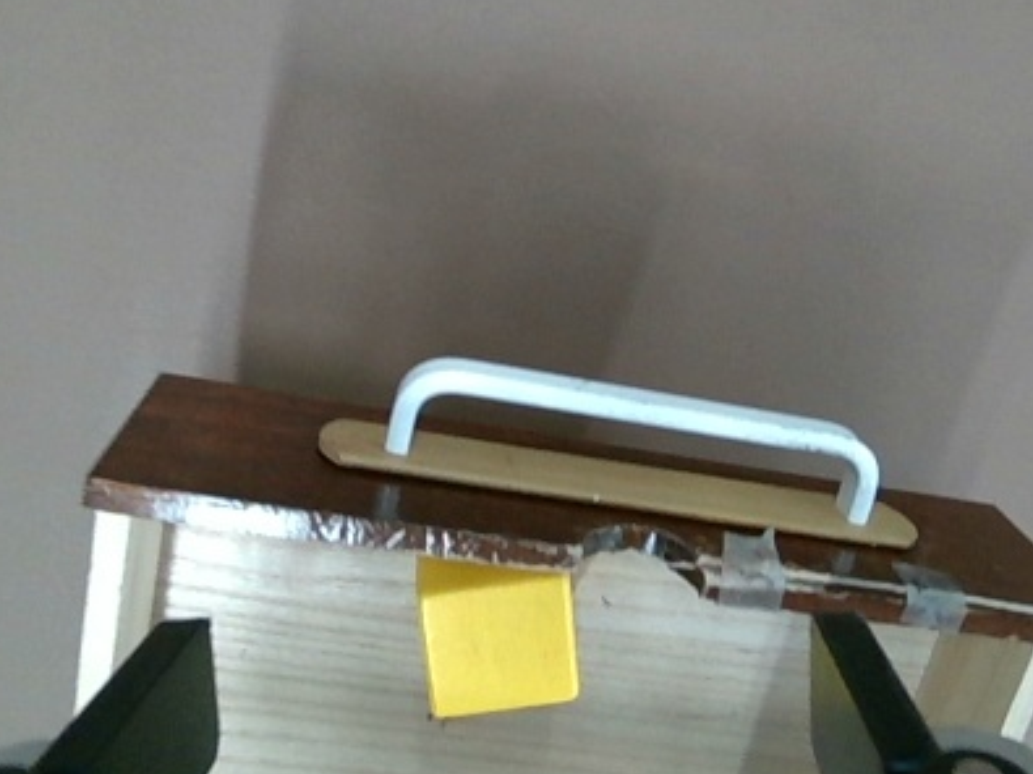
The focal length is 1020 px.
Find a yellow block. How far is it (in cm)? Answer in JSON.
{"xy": [500, 641], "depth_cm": 32.2}
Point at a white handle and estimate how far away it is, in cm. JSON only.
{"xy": [443, 377], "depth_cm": 31.5}
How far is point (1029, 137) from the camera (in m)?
0.466
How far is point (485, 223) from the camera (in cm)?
45.0
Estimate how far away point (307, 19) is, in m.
0.411
